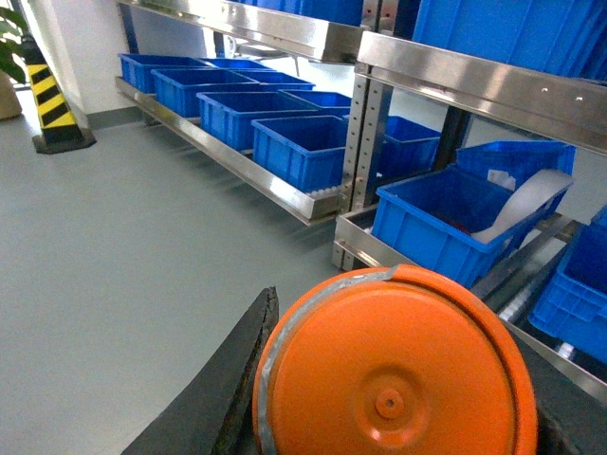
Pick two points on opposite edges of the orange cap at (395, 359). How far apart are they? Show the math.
Physical size ≈ 4.6 cm
Edge pixels: (260, 359), (523, 359)
Apparent size = 523 - 260 = 263 px
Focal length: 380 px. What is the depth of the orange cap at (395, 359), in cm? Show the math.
Depth = focal length * physical size / apparent size = 380 * 4.6 / 263 = 6.6 cm
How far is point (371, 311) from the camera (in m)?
0.07
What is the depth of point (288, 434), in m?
0.06
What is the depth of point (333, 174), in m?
1.46
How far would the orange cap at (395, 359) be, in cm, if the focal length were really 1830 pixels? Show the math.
Depth = focal length * physical size / apparent size = 1830 * 4.6 / 263 = 32.0 cm
